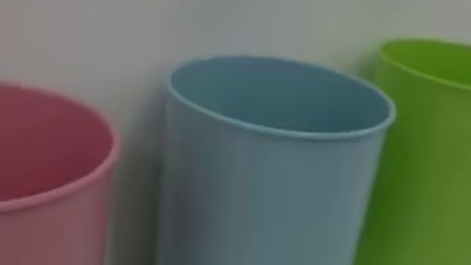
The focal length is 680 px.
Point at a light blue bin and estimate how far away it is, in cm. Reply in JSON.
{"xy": [262, 253], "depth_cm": 45.3}
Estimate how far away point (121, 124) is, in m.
0.53
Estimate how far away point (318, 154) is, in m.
0.42
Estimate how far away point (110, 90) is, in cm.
51.6
